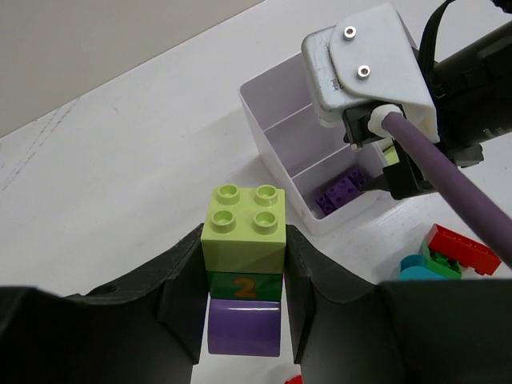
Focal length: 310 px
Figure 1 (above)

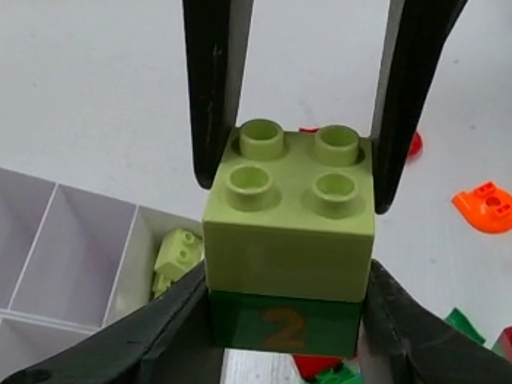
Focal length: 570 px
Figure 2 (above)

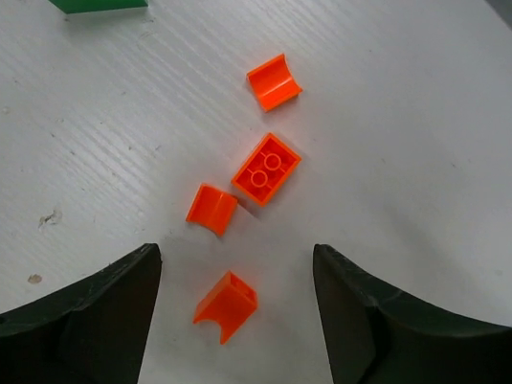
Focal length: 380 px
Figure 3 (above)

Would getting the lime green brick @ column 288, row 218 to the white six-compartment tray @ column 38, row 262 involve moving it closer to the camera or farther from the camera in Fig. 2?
Farther.
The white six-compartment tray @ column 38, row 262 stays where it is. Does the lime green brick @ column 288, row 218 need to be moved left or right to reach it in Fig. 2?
Left.
